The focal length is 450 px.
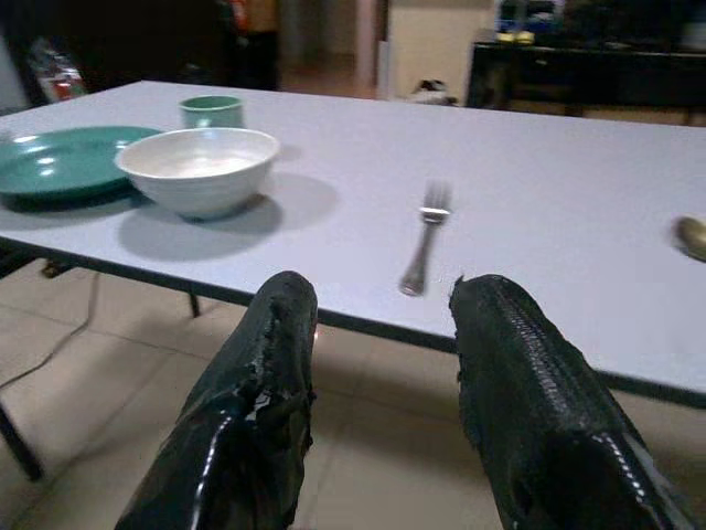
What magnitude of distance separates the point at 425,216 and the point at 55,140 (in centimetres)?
47.9

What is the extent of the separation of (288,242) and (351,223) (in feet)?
0.23

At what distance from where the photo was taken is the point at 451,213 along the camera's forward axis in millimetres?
478

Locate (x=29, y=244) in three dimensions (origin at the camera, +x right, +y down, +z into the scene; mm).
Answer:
(-307, -15, 424)

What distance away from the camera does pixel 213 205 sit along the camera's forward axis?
0.43 meters

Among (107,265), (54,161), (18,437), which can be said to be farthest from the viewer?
(18,437)

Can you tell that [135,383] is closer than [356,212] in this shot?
No

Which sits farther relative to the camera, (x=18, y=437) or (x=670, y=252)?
(x=18, y=437)

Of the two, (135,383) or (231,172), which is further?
(135,383)

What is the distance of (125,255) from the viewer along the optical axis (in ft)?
1.35

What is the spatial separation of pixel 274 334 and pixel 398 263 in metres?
0.33

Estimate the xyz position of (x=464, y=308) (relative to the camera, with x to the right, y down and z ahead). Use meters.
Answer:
(0.023, 0.010, 0.092)

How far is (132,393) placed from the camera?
3.453ft

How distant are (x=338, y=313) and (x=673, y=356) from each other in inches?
9.58

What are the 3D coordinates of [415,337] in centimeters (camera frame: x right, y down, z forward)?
(4.7, 5.7, 33.3)

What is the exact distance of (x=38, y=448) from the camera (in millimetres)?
943

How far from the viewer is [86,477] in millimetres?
893

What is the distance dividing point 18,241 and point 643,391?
54.2cm

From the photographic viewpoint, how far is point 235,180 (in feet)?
1.37

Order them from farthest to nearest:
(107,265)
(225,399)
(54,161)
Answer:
(54,161) → (107,265) → (225,399)

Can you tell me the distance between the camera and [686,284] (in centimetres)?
38.7

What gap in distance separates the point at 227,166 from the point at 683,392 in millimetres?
448

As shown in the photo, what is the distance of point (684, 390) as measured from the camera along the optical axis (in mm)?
294
